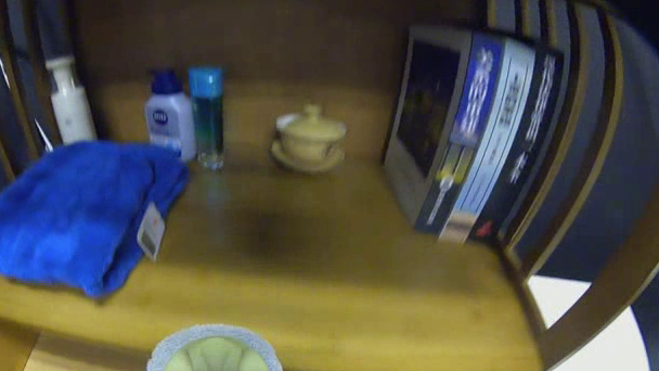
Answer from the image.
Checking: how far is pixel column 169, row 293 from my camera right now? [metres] 0.258
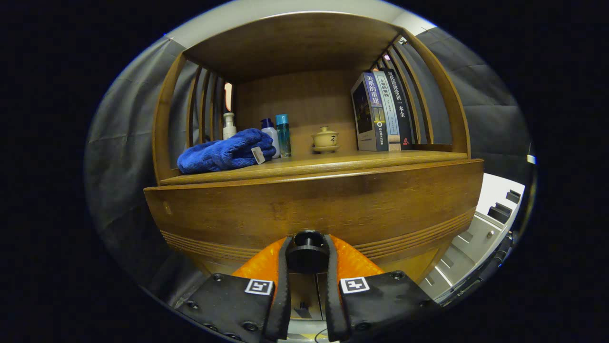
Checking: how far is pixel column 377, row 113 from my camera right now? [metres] 0.327
